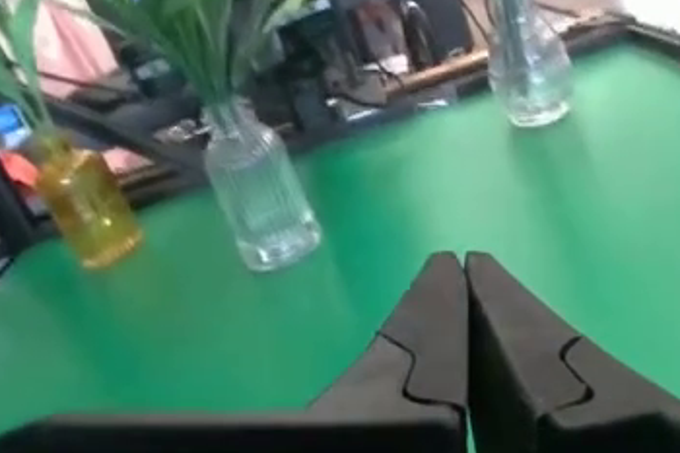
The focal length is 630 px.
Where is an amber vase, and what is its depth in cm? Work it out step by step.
Location: (94, 203)
Edge pixels: (48, 137), (120, 259)
Span in the image = √((120 − 48)² + (259 − 137)²) = 142 px
Actual span ≈ 12.9 cm
Distance from the camera = focal length × actual span ÷ span in the image = 630 × 12.9 ÷ 142 = 57.2 cm
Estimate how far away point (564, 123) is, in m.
0.565
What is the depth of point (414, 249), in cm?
44.4
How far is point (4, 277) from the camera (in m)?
0.642
